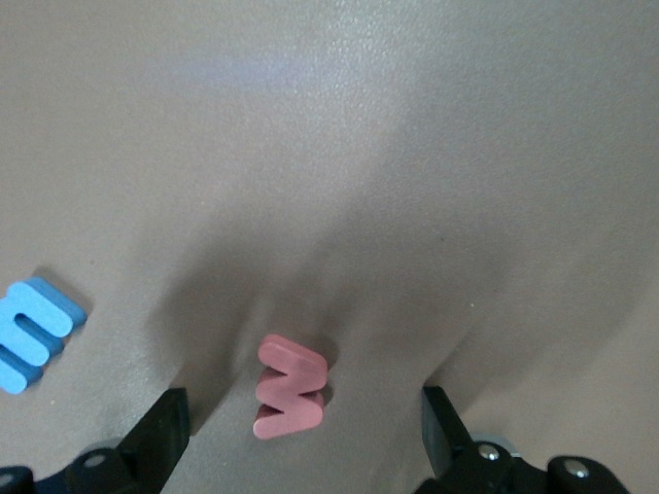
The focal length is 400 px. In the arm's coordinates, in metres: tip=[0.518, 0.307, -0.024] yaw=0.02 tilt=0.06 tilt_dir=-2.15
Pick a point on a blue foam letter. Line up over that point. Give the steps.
Blue foam letter: pixel (31, 334)
Where the gripper would land: (305, 393)
Error right in the image ≈ -0.090 m
Error up in the image ≈ 0.037 m
Image right, in the arm's axes = (cos(yaw), sin(yaw)) = (cos(0.02), sin(0.02)) = (1.000, 0.020)
Image up, in the arm's axes = (-sin(yaw), cos(yaw)) = (-0.020, 1.000)
Move = error right · image right + error up · image up = -0.090 · (1.000, 0.020) + 0.037 · (-0.020, 1.000) = (-0.091, 0.035) m
New position = tip + move = (0.518, 0.307) + (-0.091, 0.035) = (0.427, 0.342) m
Length of the move = √((-0.091)² + 0.035²) = 0.097 m
Lined up before moving (within 0.02 m)? 0.097 ≥ 0.02, so no
